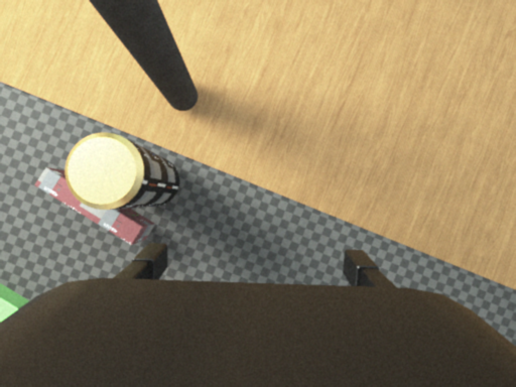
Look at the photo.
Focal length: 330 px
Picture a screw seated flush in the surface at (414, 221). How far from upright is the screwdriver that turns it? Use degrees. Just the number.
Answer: 0
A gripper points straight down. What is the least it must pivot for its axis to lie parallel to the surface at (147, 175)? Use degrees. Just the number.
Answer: 1
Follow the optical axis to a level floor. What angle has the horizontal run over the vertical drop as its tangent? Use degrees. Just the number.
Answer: 3
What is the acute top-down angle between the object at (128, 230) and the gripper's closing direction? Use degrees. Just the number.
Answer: 30
